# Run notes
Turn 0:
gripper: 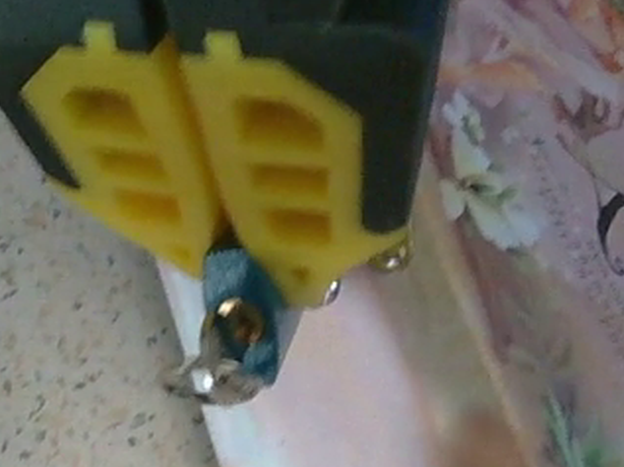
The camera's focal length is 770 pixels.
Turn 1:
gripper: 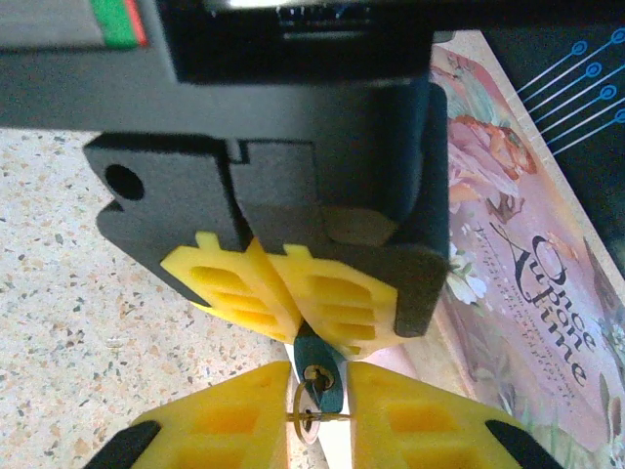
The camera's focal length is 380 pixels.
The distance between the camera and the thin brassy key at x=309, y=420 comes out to 3.3 inches.
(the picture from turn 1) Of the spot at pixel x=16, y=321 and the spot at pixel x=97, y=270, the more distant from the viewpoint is the spot at pixel x=97, y=270.
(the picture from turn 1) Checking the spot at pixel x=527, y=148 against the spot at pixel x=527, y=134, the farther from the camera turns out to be the spot at pixel x=527, y=134.
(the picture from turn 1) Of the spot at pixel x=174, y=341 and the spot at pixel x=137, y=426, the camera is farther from the spot at pixel x=174, y=341.
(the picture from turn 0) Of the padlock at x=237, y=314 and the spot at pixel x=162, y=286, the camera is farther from the spot at pixel x=162, y=286.
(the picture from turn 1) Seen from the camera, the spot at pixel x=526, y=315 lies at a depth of 6.3 inches.
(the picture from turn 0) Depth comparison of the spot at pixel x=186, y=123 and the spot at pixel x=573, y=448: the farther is the spot at pixel x=573, y=448.
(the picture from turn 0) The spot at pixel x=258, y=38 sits 2.9 inches from the camera.
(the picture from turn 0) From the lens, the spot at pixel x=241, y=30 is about 2.9 inches away.
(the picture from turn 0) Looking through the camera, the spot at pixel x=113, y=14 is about 3.1 inches away.
